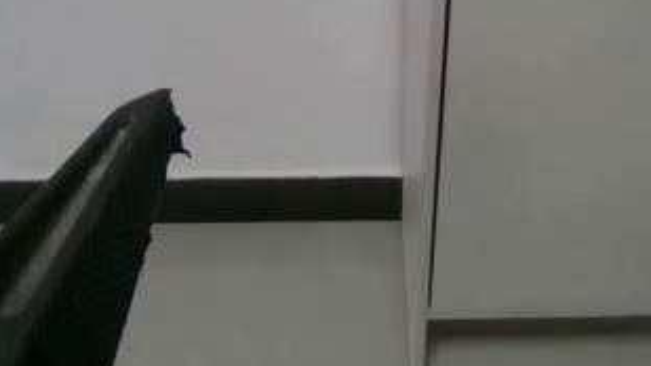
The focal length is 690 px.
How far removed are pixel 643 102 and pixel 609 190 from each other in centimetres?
7.2

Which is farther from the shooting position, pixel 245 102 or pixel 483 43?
pixel 245 102

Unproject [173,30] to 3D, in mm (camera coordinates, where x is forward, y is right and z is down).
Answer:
(619, -135, -137)

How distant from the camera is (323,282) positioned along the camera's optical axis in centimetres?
69.9

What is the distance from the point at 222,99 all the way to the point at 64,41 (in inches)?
5.82

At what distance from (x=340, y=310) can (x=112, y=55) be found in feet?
1.05

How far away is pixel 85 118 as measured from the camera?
67.9 centimetres

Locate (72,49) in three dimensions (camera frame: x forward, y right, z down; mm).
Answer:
(633, -228, -122)

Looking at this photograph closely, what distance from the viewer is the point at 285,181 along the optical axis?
71.7cm

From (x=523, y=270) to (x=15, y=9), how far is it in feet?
1.58

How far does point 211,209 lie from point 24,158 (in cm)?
19.1

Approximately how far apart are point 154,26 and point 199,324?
28.2 cm

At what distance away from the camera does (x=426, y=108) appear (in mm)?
401

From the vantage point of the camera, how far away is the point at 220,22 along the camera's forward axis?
2.006 ft

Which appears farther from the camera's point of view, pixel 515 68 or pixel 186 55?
pixel 186 55

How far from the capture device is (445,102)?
0.40 meters

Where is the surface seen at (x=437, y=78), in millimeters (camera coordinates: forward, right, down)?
(385, 63, -60)

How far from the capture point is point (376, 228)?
0.74m

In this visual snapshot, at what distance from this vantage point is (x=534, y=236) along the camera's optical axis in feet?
1.55

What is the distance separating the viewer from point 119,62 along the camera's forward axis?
0.64 metres

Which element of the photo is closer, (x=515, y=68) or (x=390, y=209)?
(x=515, y=68)
